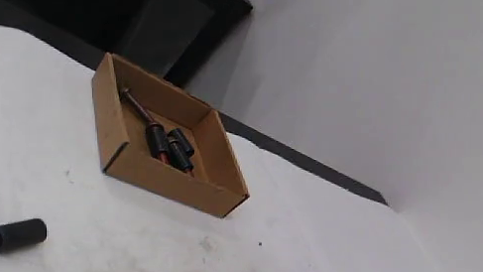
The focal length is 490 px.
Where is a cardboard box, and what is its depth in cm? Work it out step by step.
Position in the image: (216, 190)
Edge pixels: (94, 105), (246, 187)
Size in pixels = sqrt((246 - 94)^2 + (187 - 105)^2) = 173 px
Physical size ≈ 17.3 cm
Distance from the camera = focal length * physical size / size in pixels = 490 * 17.3 / 173 = 49.0 cm
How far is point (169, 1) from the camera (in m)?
1.499
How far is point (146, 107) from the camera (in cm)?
56.8
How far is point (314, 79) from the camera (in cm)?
112.4
